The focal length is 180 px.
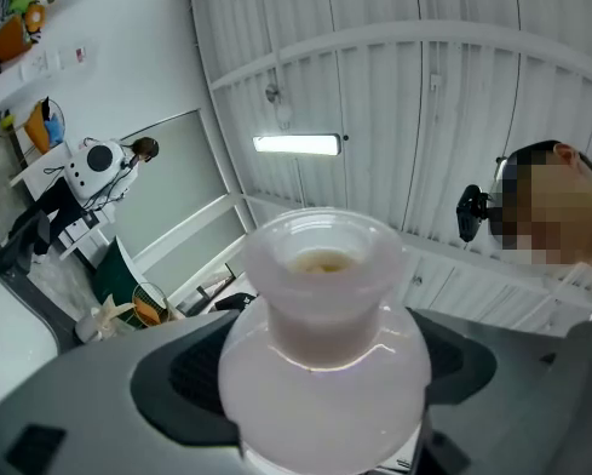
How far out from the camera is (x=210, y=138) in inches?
102.98

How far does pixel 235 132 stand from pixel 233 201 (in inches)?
48.82

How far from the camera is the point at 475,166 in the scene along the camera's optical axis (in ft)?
3.26

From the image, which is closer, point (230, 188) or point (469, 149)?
point (469, 149)

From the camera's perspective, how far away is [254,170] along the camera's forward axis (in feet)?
9.66

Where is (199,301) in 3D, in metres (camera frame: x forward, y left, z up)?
(3.763, 2.126, -1.396)

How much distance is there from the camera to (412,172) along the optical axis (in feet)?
4.62

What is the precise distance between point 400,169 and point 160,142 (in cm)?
309.9

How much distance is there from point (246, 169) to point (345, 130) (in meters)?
1.98

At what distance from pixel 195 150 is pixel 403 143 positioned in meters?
2.91

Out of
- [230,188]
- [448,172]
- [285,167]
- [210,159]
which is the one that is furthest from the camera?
[230,188]

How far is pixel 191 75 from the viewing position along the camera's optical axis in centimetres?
195.6

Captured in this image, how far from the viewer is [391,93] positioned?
109.4cm

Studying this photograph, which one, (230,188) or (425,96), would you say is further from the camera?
(230,188)

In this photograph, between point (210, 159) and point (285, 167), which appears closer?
point (285, 167)

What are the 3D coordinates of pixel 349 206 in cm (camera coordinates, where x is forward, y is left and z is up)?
(216.8, -65.6, 38.1)

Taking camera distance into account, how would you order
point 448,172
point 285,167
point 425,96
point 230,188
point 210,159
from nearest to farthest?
point 425,96, point 448,172, point 285,167, point 210,159, point 230,188

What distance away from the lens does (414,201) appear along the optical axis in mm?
1566

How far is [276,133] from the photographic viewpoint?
2157 millimetres

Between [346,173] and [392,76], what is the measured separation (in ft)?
3.50

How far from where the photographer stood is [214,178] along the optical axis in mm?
3029

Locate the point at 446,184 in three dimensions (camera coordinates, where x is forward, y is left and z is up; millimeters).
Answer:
(1255, -1317, 454)

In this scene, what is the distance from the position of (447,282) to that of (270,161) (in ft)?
9.72
